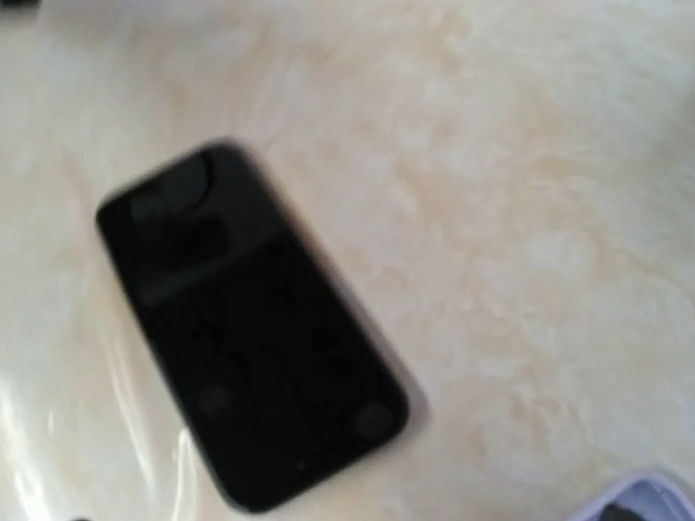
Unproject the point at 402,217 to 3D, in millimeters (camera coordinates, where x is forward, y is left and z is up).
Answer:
(224, -24, 18)

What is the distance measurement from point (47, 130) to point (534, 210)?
0.777 feet

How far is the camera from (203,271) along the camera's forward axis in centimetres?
21.3

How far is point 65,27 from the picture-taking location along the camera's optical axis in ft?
0.958

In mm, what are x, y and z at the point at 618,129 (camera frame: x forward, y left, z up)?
(238, -128, 61)

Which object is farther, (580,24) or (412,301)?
(580,24)

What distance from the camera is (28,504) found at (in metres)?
0.181

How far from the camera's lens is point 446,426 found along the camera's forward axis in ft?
0.618

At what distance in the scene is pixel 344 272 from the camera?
0.706 ft

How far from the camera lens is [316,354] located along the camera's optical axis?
195 millimetres

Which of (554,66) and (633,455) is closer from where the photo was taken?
(633,455)

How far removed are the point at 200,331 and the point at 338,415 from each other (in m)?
0.060

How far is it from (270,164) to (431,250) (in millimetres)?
80

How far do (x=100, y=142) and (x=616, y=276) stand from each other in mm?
239

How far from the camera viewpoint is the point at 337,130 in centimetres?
24.5

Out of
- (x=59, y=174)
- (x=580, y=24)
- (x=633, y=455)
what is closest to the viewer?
(x=633, y=455)

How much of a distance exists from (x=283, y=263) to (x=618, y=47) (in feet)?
0.677

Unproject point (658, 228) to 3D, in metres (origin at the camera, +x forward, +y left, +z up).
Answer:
(0.216, -0.135, 0.014)

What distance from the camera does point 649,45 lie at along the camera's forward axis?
0.261 metres

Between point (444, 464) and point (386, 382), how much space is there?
0.115 feet

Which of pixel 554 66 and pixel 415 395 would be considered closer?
pixel 415 395

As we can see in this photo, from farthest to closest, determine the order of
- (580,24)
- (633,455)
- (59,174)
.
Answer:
(580,24), (59,174), (633,455)

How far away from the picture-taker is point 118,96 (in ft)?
0.865
